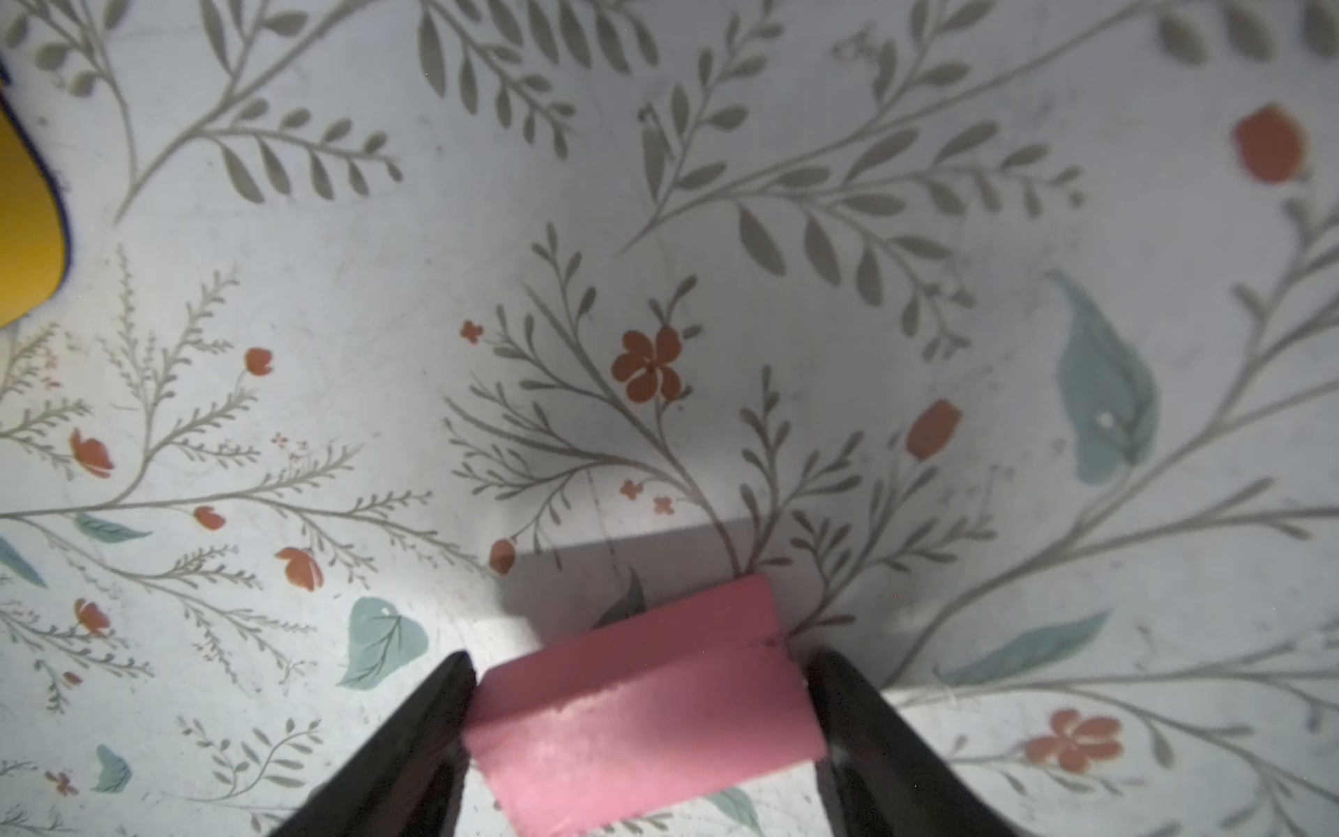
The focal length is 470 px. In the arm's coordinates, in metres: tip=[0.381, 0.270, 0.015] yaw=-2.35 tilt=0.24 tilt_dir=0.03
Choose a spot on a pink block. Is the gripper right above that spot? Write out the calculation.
Pink block: at (644, 717)
Where the gripper would land: (653, 678)
Offset right in the picture ≈ 0.001 m
Offset up in the picture ≈ 0.004 m
Picture right, in the arm's axes = (cos(yaw), sin(yaw)) = (cos(-2.35), sin(-2.35)) = (-0.703, -0.711)
Picture up, in the arm's axes = (-sin(yaw), cos(yaw)) = (0.711, -0.703)
Move = offset right * picture right + offset up * picture up = 0.001 * (-0.703, -0.711) + 0.004 * (0.711, -0.703) = (0.002, -0.004) m
Target = tip + move = (0.381, 0.270) + (0.002, -0.004) = (0.383, 0.266) m
Length of the move = sqrt(0.002^2 + (-0.004)^2) = 0.004 m
Lined up (within 0.02 m)? 0.004 < 0.02, so yes
